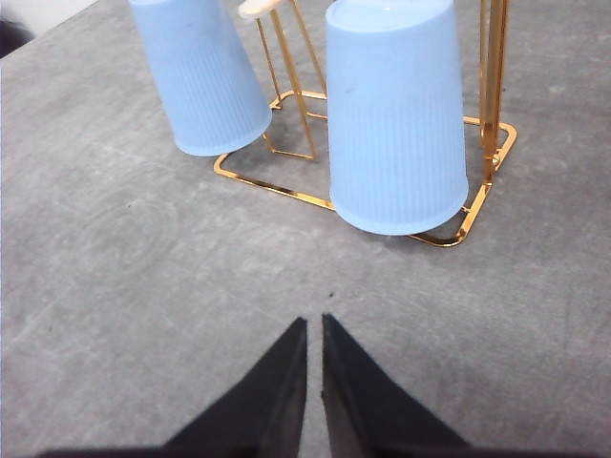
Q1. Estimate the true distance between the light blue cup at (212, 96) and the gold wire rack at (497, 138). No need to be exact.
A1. Around 19 cm, point to point.

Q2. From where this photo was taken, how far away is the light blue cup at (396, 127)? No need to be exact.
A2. Somewhere near 21 cm.

